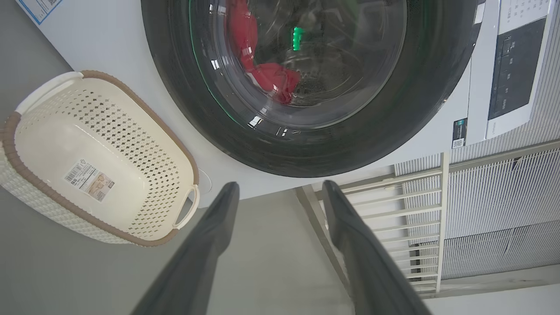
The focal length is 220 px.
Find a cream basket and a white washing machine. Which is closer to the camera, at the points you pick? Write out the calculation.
Cream basket: pixel (98, 166), depth ≈ 41.5 cm
White washing machine: pixel (306, 91), depth ≈ 47.2 cm
Compare the depths: 41.5 < 47.2
Closer: cream basket
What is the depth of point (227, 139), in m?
0.40
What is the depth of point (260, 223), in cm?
96.6
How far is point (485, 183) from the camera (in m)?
1.38
